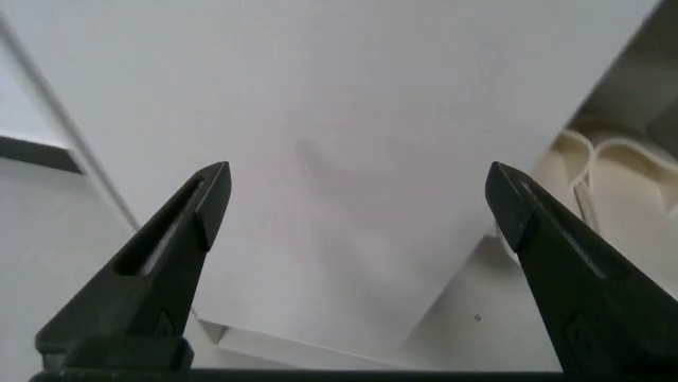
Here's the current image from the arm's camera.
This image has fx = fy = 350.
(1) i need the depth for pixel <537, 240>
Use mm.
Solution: 98 millimeters.
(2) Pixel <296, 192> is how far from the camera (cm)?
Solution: 23.6 centimeters.
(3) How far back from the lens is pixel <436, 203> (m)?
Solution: 0.216 meters.
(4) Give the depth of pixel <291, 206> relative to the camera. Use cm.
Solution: 24.8 centimeters.
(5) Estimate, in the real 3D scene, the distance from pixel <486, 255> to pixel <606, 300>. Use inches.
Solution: 21.4 inches.
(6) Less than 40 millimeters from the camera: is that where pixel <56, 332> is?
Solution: Nope.
